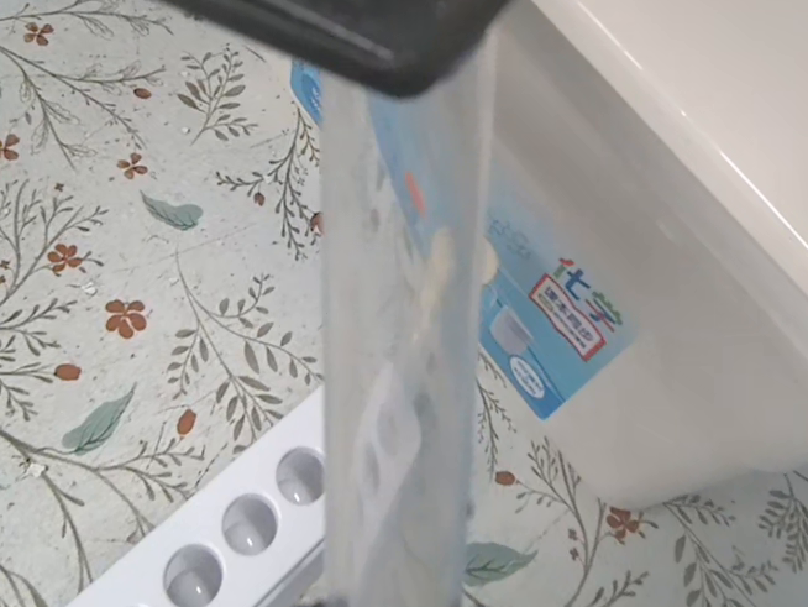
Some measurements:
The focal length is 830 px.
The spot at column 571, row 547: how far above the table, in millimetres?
0
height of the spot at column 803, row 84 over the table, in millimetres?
66
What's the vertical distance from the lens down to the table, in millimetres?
327
